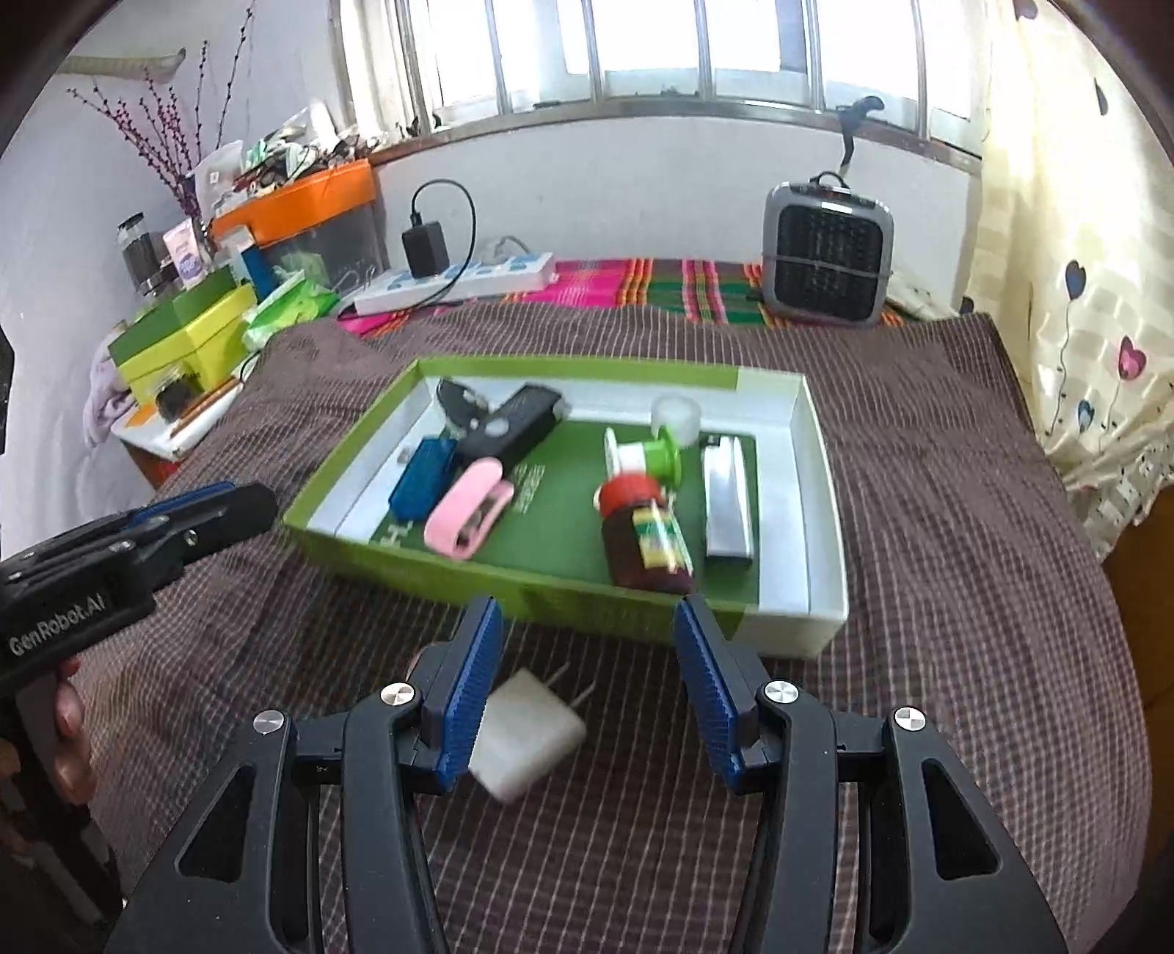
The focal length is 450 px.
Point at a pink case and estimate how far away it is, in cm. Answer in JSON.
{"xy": [470, 514], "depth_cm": 19.0}
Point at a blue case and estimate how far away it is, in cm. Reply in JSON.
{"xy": [424, 474], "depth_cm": 22.1}
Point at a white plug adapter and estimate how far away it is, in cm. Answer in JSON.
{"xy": [525, 734], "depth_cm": 13.2}
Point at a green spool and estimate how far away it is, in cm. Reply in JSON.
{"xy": [661, 456], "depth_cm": 20.1}
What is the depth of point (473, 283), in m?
0.461
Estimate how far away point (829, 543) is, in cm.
15.7
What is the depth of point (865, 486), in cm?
21.1
